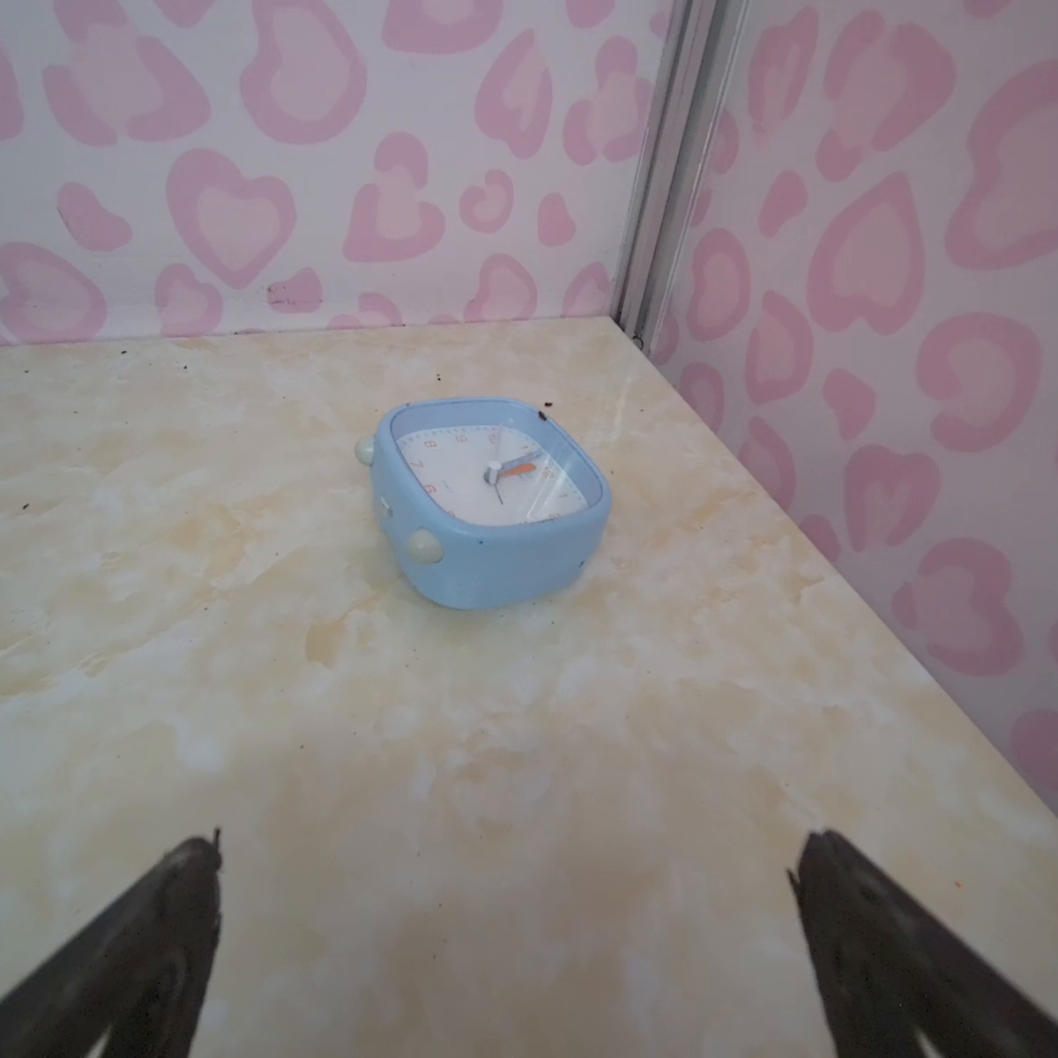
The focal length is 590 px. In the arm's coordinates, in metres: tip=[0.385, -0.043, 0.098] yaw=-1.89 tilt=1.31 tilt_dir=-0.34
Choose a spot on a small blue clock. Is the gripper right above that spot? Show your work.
Small blue clock: pixel (492, 497)
Where the gripper would land: (476, 1016)
Error right in the image ~ 0.000 m
Error up in the image ~ 0.153 m
Image right, in the arm's axes = (cos(yaw), sin(yaw)) = (cos(-1.89), sin(-1.89)) = (-0.314, -0.949)
Image up, in the arm's axes = (-sin(yaw), cos(yaw)) = (0.949, -0.314)
Move = error right * image right + error up * image up = 0.000 * (-0.314, -0.949) + 0.153 * (0.949, -0.314) = (0.145, -0.048) m
New position = tip + move = (0.385, -0.043) + (0.145, -0.048) = (0.530, -0.091) m
Distance to move = sqrt(0.145**2 + (-0.048)**2) = 0.153 m
Lined up (within 0.02 m)? 0.153 >= 0.02, so no
